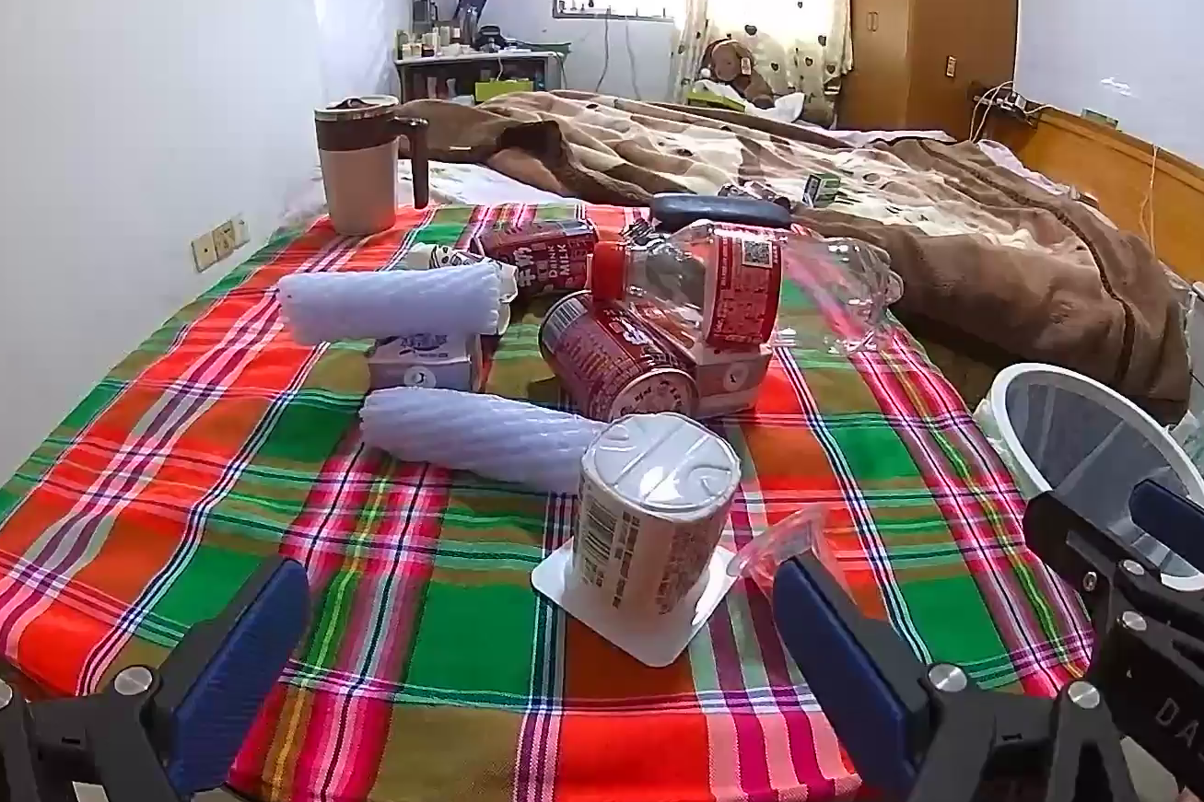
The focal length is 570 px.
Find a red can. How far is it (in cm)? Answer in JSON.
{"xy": [549, 254], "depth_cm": 37.1}
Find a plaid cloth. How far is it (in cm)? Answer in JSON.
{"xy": [441, 694], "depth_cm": 15.9}
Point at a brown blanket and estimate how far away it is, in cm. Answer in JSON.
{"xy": [1024, 271], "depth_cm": 65.9}
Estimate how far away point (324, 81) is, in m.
1.670
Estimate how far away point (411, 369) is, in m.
0.264
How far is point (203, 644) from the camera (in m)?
0.072
